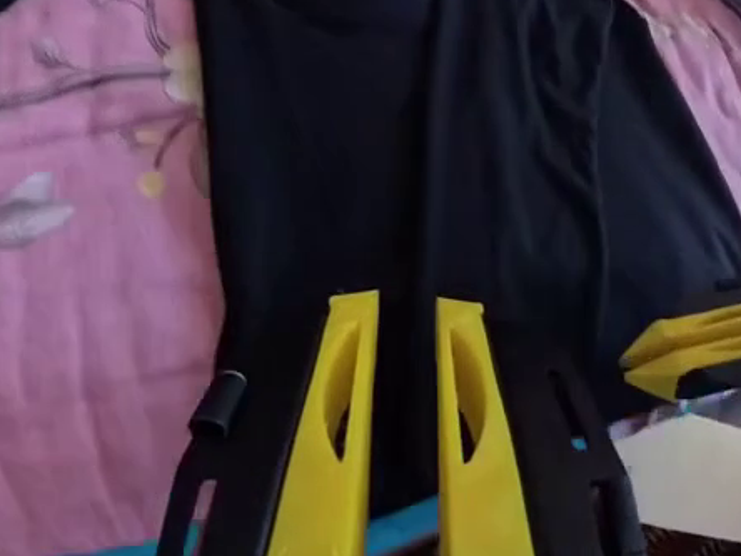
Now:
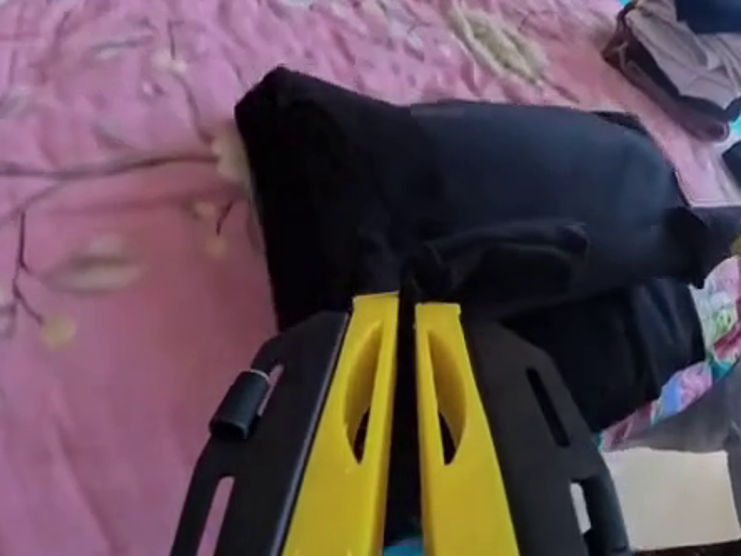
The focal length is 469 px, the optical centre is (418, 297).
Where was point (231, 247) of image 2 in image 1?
[170, 183]
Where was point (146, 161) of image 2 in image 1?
[86, 81]
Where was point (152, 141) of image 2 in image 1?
[96, 56]
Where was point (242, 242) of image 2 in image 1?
[185, 177]
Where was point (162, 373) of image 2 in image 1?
[78, 336]
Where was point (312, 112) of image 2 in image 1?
moved
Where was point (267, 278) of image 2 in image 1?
[208, 221]
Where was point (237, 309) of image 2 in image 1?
[167, 261]
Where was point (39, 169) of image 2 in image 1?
out of view
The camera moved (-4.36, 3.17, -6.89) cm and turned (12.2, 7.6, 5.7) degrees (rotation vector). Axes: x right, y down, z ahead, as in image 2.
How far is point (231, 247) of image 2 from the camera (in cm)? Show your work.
Match in image 1: (170, 183)
Lens distortion: too large to triangulate
Estimated depth ~ 27.2 cm
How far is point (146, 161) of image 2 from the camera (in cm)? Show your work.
Match in image 1: (86, 81)
Lens distortion: too large to triangulate
Estimated depth ~ 26.5 cm
